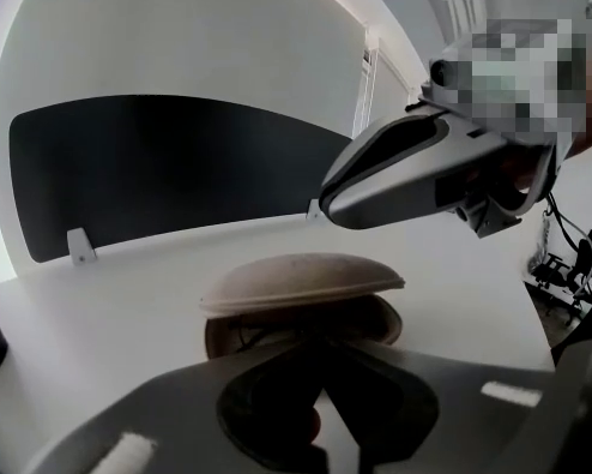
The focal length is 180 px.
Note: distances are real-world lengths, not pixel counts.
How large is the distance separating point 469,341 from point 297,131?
0.51 m

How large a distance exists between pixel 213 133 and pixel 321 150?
280mm

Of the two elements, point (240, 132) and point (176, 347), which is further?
point (240, 132)

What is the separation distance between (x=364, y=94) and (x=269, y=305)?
1.14 m

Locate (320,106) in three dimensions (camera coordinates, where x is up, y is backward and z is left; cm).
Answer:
(53.3, -64.9, -8.4)

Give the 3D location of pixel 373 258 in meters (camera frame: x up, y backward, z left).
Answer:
(-0.039, -0.313, -0.143)

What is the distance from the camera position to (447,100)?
78 millimetres

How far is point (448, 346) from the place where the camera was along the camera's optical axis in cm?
12.9

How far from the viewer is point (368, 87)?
2.626ft

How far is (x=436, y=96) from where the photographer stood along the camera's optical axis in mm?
84

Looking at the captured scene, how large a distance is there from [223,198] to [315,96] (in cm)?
57.6

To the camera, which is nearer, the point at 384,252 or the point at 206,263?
the point at 206,263

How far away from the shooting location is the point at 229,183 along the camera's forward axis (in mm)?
365

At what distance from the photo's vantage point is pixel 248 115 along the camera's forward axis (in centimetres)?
33.2

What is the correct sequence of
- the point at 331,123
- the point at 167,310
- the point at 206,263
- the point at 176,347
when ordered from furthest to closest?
the point at 331,123 > the point at 206,263 > the point at 167,310 > the point at 176,347

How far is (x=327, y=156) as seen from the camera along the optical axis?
1.616 feet

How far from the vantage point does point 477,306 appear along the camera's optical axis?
7.05 inches

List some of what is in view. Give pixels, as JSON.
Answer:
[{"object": "white worktop", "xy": [124, 306]}]
